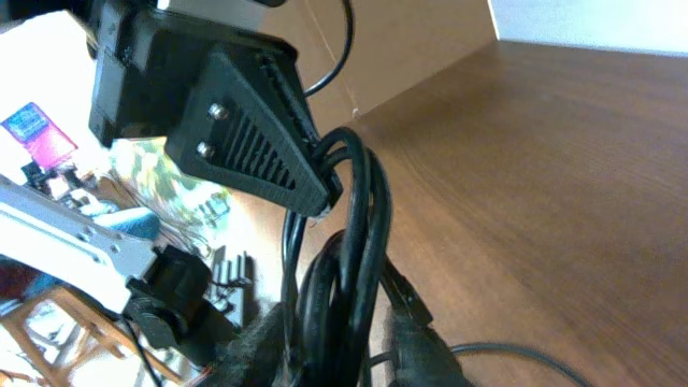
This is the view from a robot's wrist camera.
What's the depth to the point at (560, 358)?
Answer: The depth is 28.4 cm.
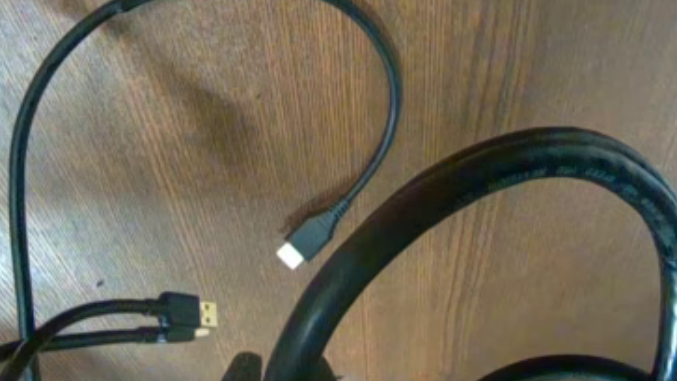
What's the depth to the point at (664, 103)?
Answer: The depth is 41.8 cm.
